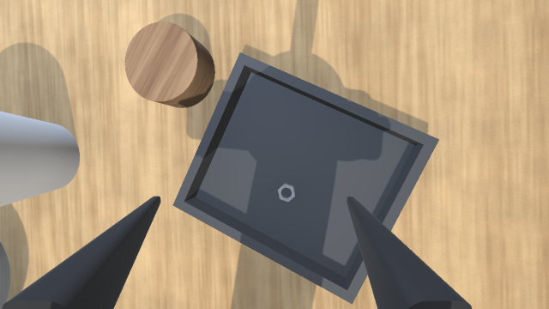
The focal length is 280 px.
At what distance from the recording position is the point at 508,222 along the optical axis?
207mm

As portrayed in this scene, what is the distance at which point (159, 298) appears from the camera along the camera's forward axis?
258 mm

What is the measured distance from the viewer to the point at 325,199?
22.7cm

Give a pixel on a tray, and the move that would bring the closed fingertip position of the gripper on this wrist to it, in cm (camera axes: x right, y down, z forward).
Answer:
(308, 157), offset (3.9, -2.2, 7.2)

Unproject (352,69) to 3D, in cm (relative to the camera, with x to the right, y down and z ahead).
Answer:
(6.2, -6.7, 22.4)

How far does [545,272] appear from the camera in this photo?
204 mm

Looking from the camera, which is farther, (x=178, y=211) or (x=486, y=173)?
(x=178, y=211)

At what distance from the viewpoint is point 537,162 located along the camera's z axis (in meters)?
0.203

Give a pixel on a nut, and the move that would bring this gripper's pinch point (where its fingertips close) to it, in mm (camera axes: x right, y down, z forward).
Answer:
(282, 196), offset (18, 9, 71)

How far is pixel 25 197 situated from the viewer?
0.234 meters

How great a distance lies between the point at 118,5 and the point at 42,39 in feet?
0.285

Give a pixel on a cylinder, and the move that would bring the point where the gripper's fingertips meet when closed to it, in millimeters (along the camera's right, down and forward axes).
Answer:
[169, 65], offset (-68, -92, 57)

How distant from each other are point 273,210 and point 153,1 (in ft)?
0.696

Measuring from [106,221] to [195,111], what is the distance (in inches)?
5.29

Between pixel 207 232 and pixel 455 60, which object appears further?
pixel 207 232

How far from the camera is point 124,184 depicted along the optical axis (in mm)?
262

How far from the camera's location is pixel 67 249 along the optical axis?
0.900 ft

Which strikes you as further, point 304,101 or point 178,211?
point 178,211

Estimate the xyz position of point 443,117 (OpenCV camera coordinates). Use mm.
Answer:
(127, -28, 213)

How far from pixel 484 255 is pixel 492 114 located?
0.104 meters
